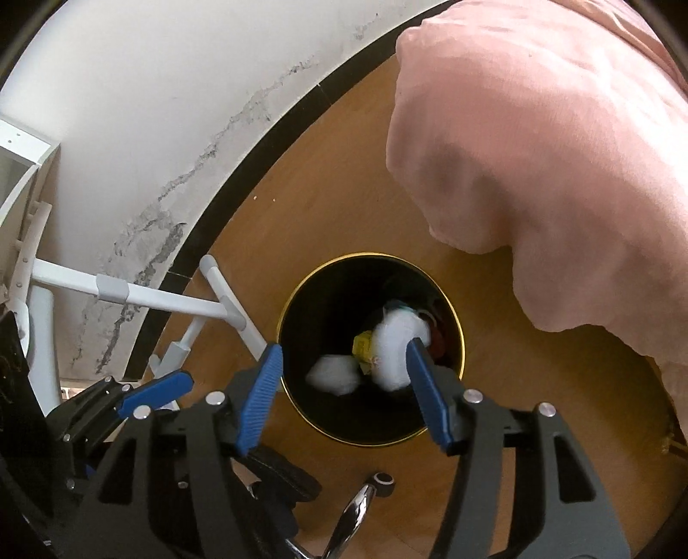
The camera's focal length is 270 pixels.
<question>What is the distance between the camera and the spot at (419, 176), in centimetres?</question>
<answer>approx. 25.1 cm</answer>
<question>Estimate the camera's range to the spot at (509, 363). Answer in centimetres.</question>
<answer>approx. 42.4 cm</answer>
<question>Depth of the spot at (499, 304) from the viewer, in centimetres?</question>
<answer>approx. 45.7 cm</answer>
